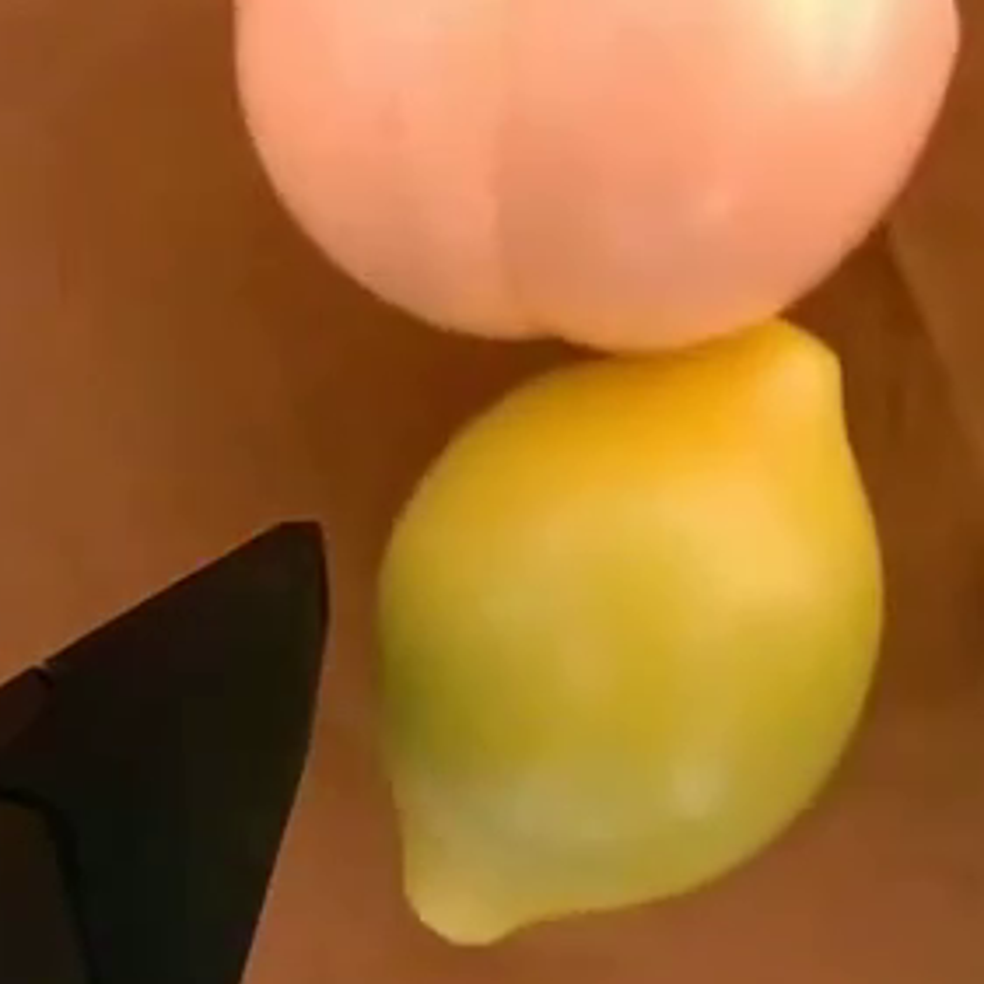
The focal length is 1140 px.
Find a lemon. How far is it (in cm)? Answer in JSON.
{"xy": [635, 548], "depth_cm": 8.8}
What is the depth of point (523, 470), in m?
0.093
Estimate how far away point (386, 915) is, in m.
0.132
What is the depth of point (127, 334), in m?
0.117
